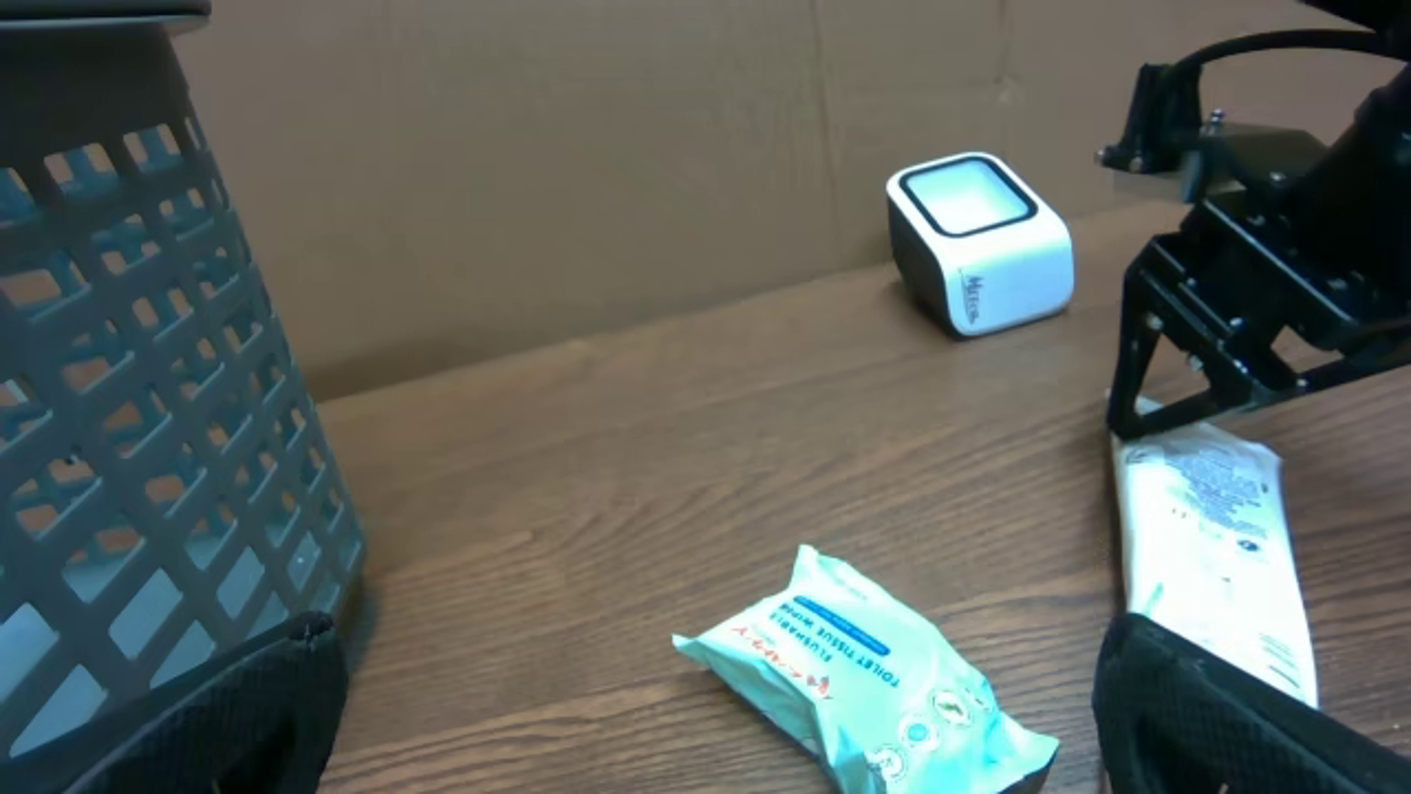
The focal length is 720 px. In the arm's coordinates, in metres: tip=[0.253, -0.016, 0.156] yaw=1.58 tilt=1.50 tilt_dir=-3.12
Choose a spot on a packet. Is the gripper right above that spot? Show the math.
Packet: pixel (841, 662)
Spot straight below the gripper: below the image
Offset right in the image ≈ 0.021 m
Offset up in the image ≈ 0.103 m
Image right, in the arm's axes = (cos(yaw), sin(yaw)) = (cos(1.58), sin(1.58)) = (-0.009, 1.000)
Image up, in the arm's axes = (-sin(yaw), cos(yaw)) = (-1.000, -0.009)
Move = offset right * image right + offset up * image up = 0.021 * (-0.009, 1.000) + 0.103 * (-1.000, -0.009) = (-0.103, 0.020) m
Target = tip + move = (0.253, -0.016) + (-0.103, 0.020) = (0.150, 0.004) m
Distance to move = sqrt((-0.103)^2 + 0.020^2) = 0.105 m
Lined up (within 0.02 m)? 0.105 >= 0.02, so no
